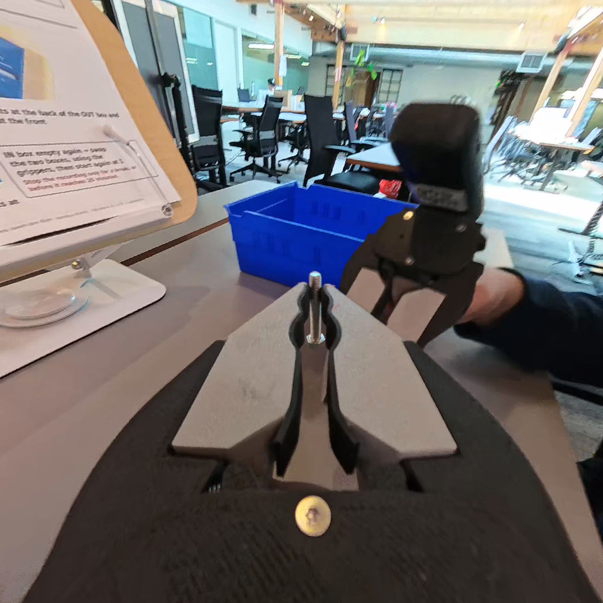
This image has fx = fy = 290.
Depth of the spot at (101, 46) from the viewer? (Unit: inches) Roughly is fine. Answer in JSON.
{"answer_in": 13}
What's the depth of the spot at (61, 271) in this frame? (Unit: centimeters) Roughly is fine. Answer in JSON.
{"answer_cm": 43}
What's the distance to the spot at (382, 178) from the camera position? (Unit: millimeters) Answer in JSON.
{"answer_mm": 1859}
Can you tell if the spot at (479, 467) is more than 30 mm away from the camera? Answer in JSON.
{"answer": true}
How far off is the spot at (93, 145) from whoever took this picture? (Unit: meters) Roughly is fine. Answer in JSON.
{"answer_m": 0.30}
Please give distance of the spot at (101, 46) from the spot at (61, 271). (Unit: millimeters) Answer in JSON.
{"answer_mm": 276}
